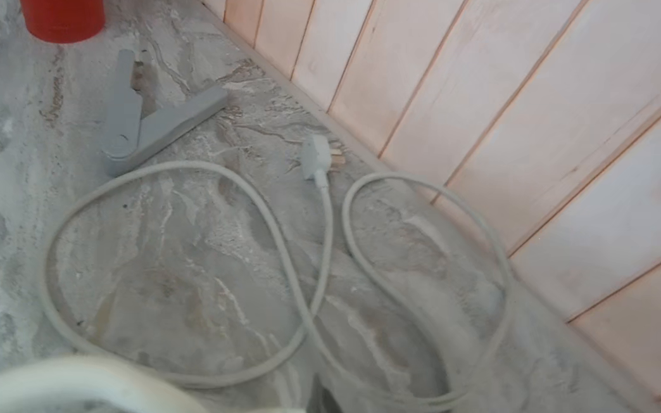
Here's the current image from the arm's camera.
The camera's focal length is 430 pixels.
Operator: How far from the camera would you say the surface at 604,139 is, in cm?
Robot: roughly 34.5 cm
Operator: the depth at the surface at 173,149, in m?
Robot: roughly 0.380 m
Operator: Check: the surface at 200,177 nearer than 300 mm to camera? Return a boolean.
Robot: false
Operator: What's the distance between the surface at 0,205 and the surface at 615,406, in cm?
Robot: roughly 48.8 cm
